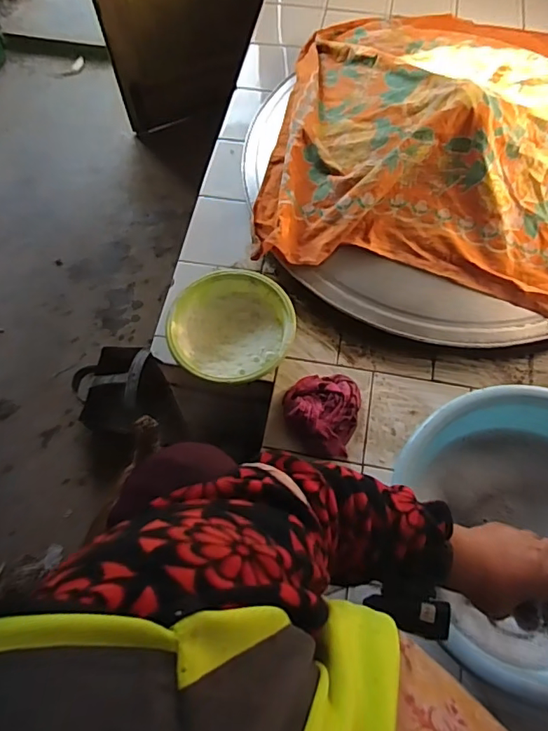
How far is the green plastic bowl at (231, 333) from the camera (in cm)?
79.9
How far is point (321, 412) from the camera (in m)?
0.739
